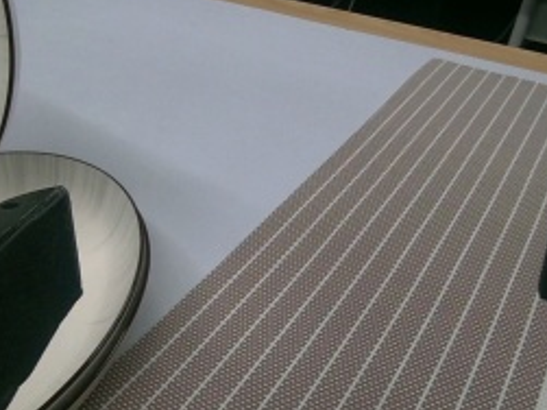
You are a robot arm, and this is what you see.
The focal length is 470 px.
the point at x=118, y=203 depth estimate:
229 mm
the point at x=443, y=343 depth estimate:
207 mm
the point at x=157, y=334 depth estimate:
214 mm
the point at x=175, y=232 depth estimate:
263 mm
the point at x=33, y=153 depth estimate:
251 mm
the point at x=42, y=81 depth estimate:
397 mm
